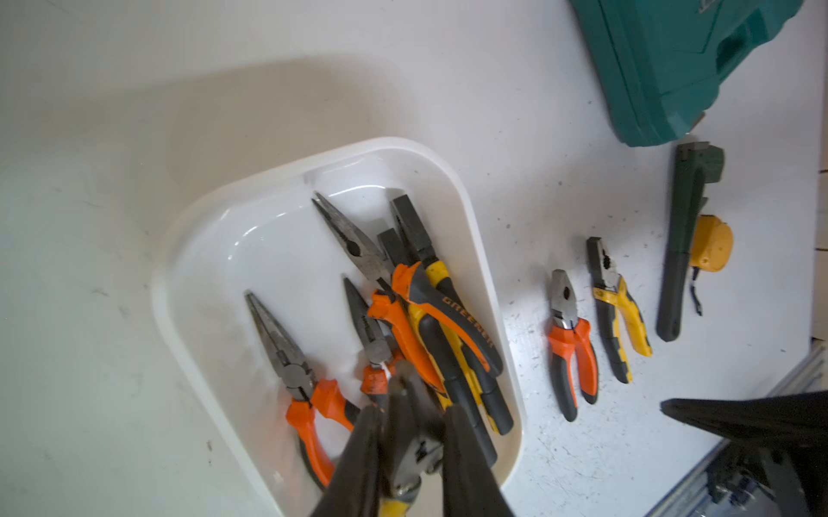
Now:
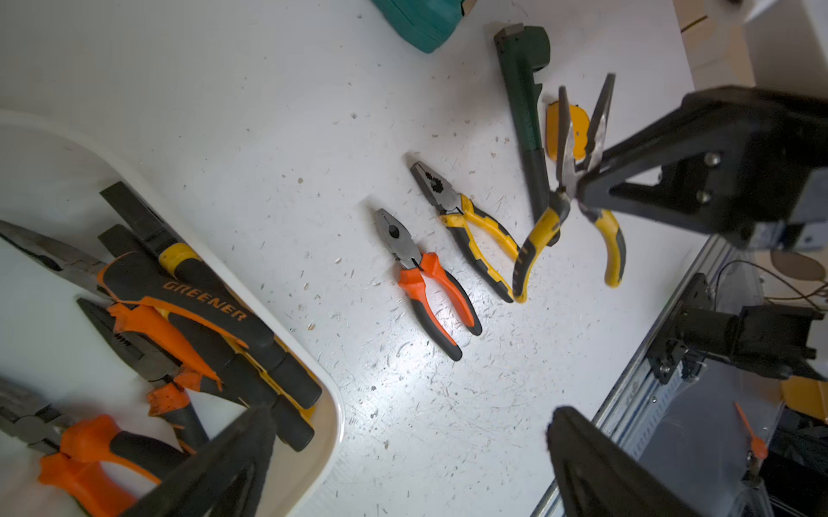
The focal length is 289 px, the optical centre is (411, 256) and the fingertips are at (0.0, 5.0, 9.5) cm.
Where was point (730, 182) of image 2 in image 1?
out of view
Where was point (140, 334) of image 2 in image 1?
[389, 325]
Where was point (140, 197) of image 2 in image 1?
[420, 214]
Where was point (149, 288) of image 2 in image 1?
[433, 297]
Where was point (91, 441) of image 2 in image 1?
[334, 402]
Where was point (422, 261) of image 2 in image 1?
[578, 325]
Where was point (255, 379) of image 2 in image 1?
[468, 396]
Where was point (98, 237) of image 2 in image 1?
[377, 235]
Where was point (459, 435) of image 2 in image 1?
[545, 488]
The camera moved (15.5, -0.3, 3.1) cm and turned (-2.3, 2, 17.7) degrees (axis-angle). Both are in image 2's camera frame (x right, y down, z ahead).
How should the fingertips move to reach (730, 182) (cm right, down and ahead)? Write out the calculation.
In image 1: out of view, so can't triangulate
Depth by eye ~ 15.8 cm
Right of the camera ~ 17.5 cm
Down from the camera ~ -3.8 cm
From the fingertips = (right, down, depth) - fingertips = (17.5, -3.8, 15.8) - (0.0, 5.0, 9.5) = (17.5, -8.8, 6.3) cm
Between the fingers? no
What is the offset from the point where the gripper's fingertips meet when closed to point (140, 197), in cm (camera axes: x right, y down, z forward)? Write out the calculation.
In image 1: (420, 214)
Lens distortion: small
With the camera's turn undone = (420, 214) rotated by (2.3, -2, -17.7) degrees = (395, 203)
Disparity in x = 395 - 140 = 255 px
Pixels from centre = 395 - 411 = -16 px
Depth = (focal length * move right - pixels from centre * move ahead) / disparity = (289 * 15.5 - (-16) * 3.1) / 255 = (4479.5 - (-49.6)) / 255 = 4529.1 / 255 = 17.8 cm
Right of the camera ~ -16.7 cm
Down from the camera ~ -3.4 cm
From the fingertips = (right, down, depth) - fingertips = (-16.7, -3.4, 17.8) - (0.0, 5.0, 9.5) = (-16.7, -8.4, 8.3) cm
Between the fingers? no
